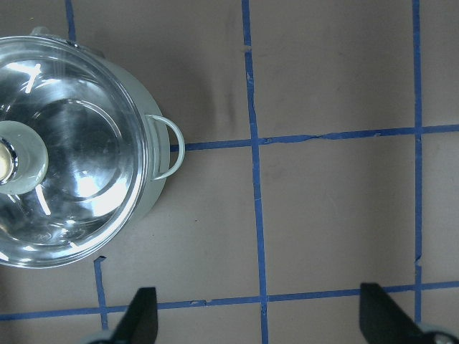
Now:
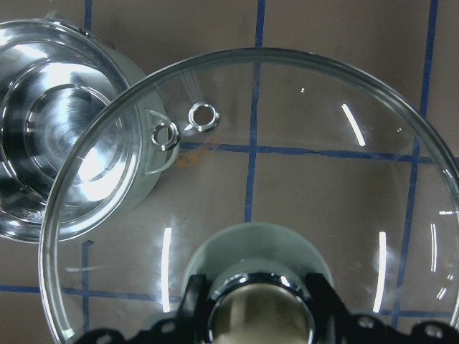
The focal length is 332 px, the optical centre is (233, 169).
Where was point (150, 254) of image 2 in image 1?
[166, 261]
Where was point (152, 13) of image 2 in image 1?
[137, 18]
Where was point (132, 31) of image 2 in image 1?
[118, 39]
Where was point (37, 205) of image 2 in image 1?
[46, 227]
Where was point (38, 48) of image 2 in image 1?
[28, 66]
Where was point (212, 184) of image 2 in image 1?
[219, 182]
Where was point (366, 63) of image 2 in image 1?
[357, 42]
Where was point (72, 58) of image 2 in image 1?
[63, 72]
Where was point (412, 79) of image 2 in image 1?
[403, 53]
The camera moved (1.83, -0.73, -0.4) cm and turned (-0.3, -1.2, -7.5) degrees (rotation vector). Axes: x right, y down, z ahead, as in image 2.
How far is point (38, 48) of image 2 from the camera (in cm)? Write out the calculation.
In image 1: (28, 66)
Lens distortion: small
With the camera's turn undone = (28, 66) rotated by (0.3, 1.2, 7.5) degrees = (52, 40)
Shift in x = 52 - 38 = 14 px
Pixels from centre = 52 - 233 = -181 px
Depth = (focal length · move right - pixels from centre · move ahead) / shift = (332 · 1.83 - (-181) · (-0.4)) / 14 = (607.56 - 72.4) / 14 = 535.16 / 14 = 38.2 cm
